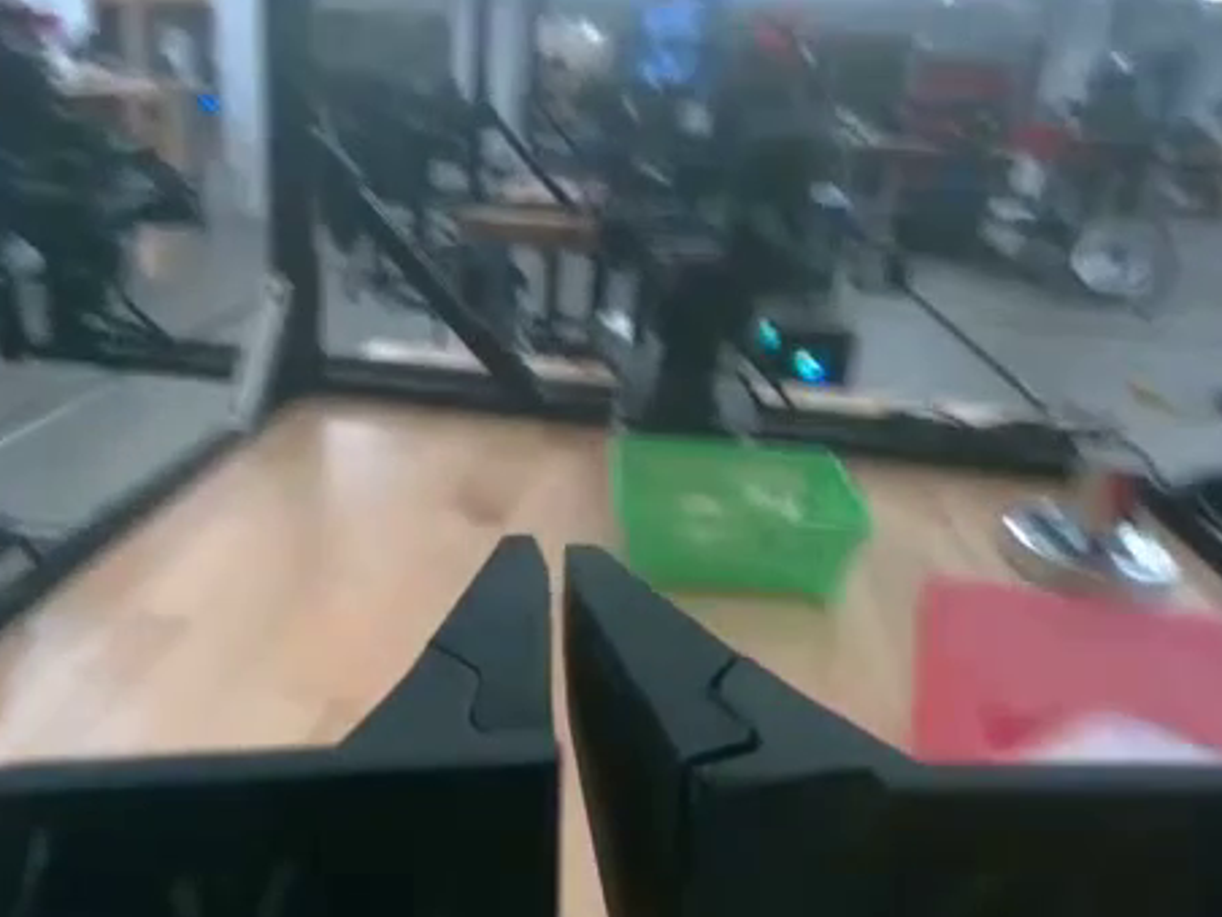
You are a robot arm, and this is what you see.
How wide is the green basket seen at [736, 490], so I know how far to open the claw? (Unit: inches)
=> Approx. 5.6 in
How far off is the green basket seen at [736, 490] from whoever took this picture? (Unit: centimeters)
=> Approx. 60.6 cm
